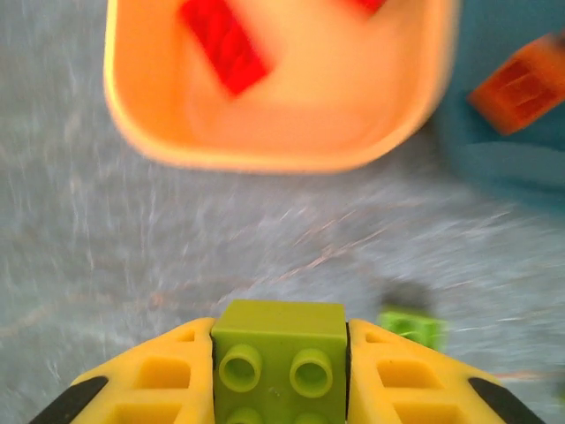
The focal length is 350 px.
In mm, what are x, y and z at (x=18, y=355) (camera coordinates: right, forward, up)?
(-203, 260, -111)

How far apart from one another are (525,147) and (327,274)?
13.6cm

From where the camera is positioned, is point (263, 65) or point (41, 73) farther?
point (41, 73)

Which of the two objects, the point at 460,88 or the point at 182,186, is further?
the point at 182,186

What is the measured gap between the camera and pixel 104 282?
247 mm

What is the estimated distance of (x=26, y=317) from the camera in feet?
0.852

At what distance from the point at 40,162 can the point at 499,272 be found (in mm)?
325

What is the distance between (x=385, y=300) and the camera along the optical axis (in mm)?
210

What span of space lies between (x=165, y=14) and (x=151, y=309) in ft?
0.636

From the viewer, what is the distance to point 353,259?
0.703 ft

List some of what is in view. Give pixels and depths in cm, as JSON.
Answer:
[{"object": "yellow-green lego", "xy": [281, 361], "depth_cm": 7.6}, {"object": "orange lego", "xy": [521, 79], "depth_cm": 17.6}, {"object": "light orange container", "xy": [265, 140], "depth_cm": 22.3}]

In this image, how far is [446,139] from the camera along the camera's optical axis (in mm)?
202

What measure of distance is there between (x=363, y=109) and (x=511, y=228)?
0.364 ft

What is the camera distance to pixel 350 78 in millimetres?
213

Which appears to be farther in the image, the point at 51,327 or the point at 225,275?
the point at 51,327

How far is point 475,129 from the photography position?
199mm

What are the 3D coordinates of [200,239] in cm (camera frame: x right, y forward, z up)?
(-5.8, 23.4, -2.1)

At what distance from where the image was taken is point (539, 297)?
0.194 m
